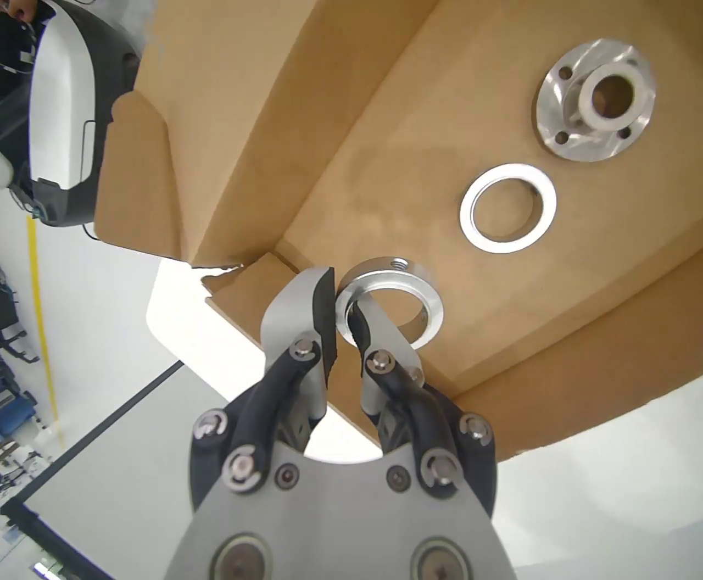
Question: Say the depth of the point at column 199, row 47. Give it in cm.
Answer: 21.6 cm

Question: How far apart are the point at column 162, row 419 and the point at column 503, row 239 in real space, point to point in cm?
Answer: 62.2 cm

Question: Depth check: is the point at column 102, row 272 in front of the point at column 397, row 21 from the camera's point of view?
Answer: No

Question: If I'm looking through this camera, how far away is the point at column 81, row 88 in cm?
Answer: 68.5 cm

